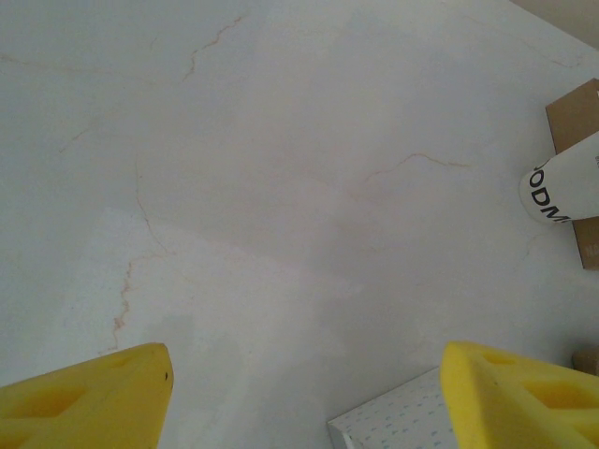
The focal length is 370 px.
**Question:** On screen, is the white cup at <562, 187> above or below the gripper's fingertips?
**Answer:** above

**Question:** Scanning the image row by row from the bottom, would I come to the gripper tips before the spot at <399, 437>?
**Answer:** no

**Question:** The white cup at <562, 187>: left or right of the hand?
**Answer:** right

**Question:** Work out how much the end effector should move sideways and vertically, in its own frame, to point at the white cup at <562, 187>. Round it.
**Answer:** 25 cm right, 5 cm down

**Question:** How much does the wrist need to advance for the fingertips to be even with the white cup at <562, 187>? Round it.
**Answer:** 26 cm

